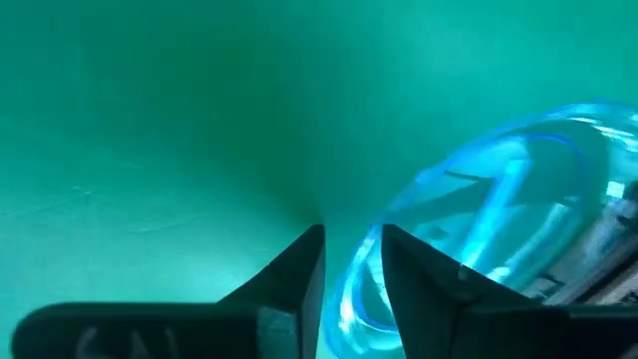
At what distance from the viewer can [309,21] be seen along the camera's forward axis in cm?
8.0

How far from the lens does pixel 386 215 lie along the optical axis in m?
0.124

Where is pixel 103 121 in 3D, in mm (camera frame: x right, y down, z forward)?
(-53, -15, 80)

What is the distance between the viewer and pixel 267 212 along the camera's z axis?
10.9 centimetres

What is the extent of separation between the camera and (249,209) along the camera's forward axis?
0.107m

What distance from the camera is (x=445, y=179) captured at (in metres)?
0.122

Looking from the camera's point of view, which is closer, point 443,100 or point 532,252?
point 443,100

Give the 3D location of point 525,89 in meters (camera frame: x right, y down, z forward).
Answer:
(0.070, -0.032, 0.109)

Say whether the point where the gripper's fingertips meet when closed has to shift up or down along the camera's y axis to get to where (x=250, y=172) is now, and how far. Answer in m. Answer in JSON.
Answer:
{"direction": "up", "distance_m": 0.022}

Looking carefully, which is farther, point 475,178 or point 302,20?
point 475,178

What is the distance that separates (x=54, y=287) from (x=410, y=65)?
0.432 ft

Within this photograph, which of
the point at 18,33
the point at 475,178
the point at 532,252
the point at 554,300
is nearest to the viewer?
the point at 18,33

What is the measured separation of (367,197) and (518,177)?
0.220ft

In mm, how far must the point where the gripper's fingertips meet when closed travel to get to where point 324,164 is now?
26

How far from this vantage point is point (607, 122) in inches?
5.08

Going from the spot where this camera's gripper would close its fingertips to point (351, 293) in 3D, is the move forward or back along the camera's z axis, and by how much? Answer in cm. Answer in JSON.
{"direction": "forward", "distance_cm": 3.5}

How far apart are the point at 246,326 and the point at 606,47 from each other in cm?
14.2

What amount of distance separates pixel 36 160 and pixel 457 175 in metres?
0.130

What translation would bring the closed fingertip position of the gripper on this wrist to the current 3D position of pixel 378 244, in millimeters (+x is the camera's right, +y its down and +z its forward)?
(13, 7, 22)

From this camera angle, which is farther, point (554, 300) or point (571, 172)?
point (554, 300)

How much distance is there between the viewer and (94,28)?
6.9 cm

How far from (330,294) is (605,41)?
0.136 m

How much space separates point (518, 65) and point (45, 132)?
0.444ft

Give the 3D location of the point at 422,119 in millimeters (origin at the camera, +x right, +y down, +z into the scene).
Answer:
(33, -20, 105)

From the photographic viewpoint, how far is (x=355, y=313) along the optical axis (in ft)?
0.509

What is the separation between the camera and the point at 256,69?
8.3 cm

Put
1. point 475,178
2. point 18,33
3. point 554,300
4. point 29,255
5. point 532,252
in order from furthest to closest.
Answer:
point 554,300, point 532,252, point 475,178, point 29,255, point 18,33
